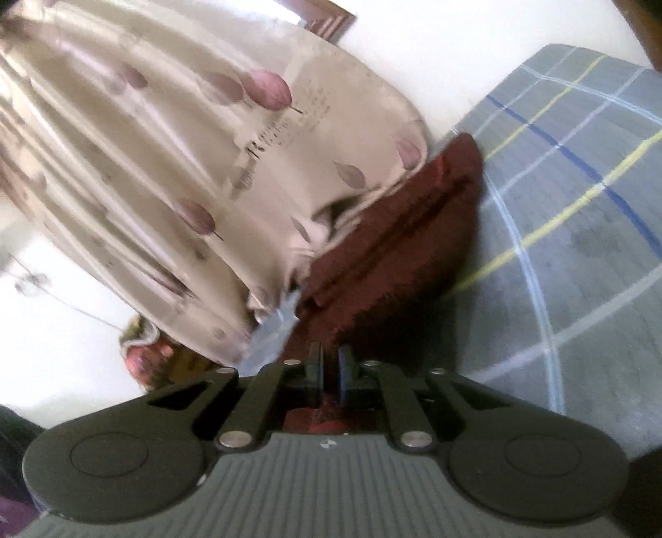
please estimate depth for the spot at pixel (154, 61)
~0.523 metres

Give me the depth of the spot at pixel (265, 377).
~0.083 metres

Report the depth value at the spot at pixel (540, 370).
~0.159 metres

